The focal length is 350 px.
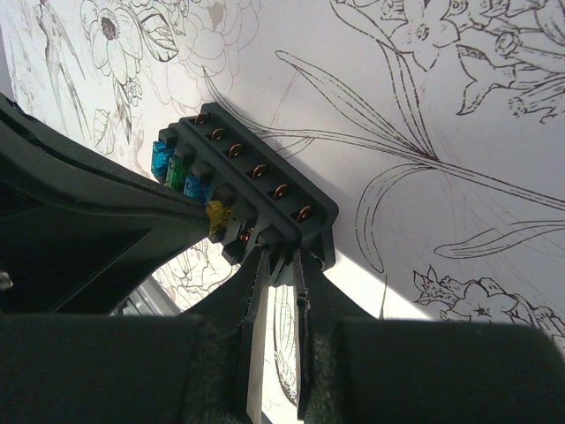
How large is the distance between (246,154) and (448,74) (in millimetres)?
93

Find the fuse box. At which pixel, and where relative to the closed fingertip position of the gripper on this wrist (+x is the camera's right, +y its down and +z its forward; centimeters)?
(256, 172), offset (-0.7, -3.7, 0.8)

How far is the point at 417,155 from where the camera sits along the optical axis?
0.393ft

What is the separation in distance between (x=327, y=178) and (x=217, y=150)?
5.4cm

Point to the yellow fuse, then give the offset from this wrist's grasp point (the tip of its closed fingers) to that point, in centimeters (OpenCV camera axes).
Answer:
[217, 214], offset (-2.4, -1.8, 0.5)

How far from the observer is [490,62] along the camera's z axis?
9.8cm

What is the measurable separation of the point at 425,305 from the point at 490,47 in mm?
90

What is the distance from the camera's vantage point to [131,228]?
11.5 centimetres

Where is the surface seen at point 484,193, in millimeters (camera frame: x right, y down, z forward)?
(63, -6, 108)

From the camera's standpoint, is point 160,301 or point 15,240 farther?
point 160,301

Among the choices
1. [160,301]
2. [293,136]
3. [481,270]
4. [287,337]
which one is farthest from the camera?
[160,301]

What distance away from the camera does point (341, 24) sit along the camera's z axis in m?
0.126

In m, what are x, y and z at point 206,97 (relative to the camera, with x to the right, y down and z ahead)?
(-0.044, -0.065, 0.193)

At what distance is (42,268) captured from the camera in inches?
3.96

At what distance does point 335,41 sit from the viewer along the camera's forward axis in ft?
0.426

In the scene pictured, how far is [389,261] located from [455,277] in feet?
0.083

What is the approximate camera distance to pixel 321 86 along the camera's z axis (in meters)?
0.139

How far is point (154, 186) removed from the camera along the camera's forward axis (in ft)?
0.425

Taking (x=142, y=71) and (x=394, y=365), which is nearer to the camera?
(x=394, y=365)
